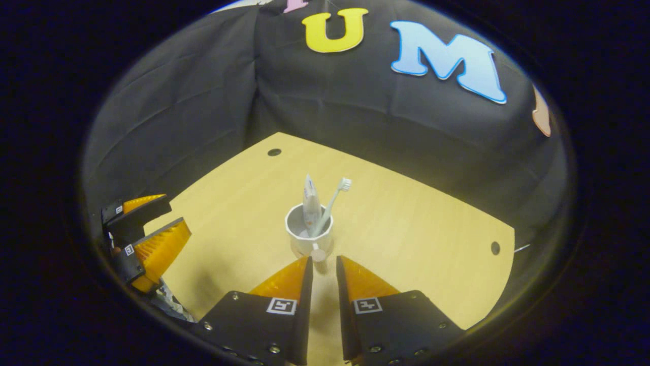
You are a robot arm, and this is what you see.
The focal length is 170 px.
Estimate how far from the lens the toothpaste tube seen at (310, 203) is. Give it in cm.
23.6
Depth reading at the wooden desktop seen at (406, 229) (cm)?
34.8
Judging from the image, how far is the toothpaste tube seen at (310, 203) from the spot at (320, 154) (cm)?
37.2
